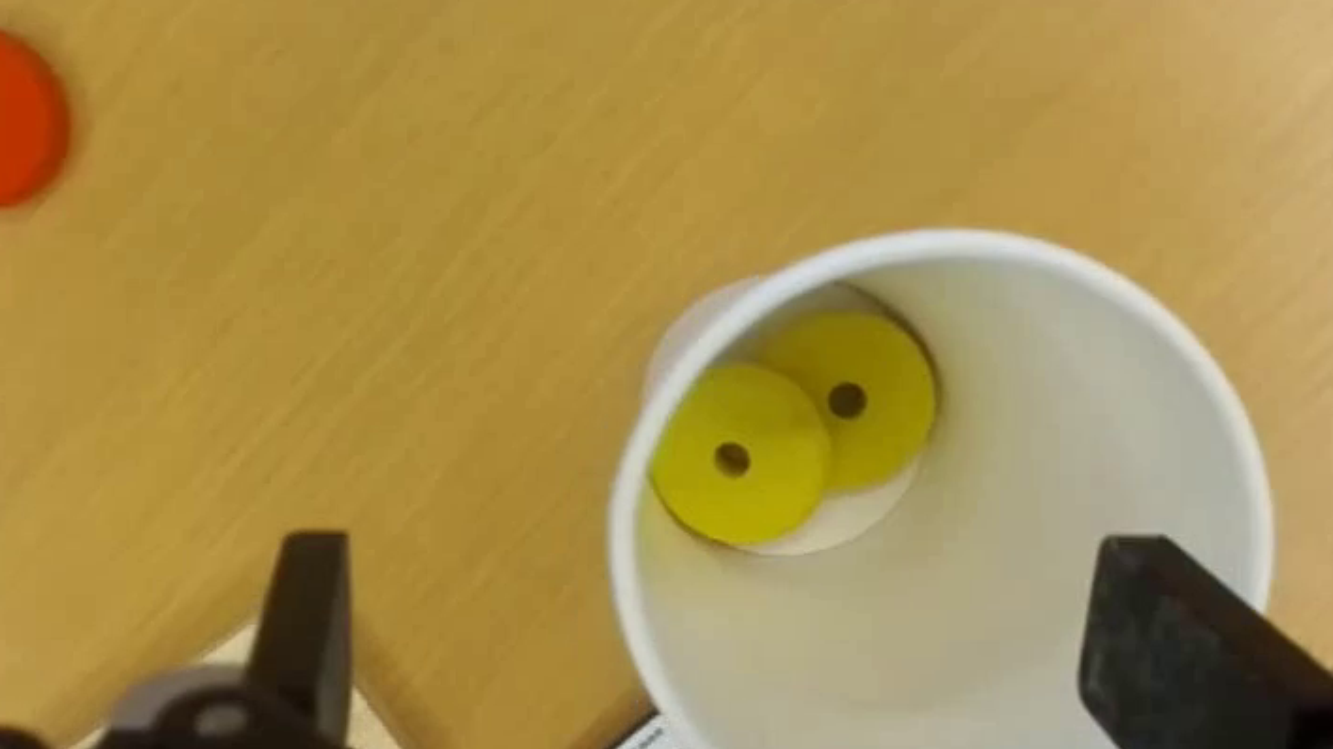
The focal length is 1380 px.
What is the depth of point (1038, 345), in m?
0.23
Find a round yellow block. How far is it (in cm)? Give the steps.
Position in the image: (737, 465)
Endpoints: (697, 531), (795, 384)
Apparent size = sqrt((795 - 697)^2 + (531 - 384)^2) = 177 px
Actual size ≈ 3.5 cm
Distance = focal length * actual size / apparent size = 1380 * 3.5 / 177 = 27.3 cm
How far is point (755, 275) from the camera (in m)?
0.29
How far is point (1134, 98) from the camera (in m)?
0.28
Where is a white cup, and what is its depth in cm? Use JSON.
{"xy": [855, 663], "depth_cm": 24.6}
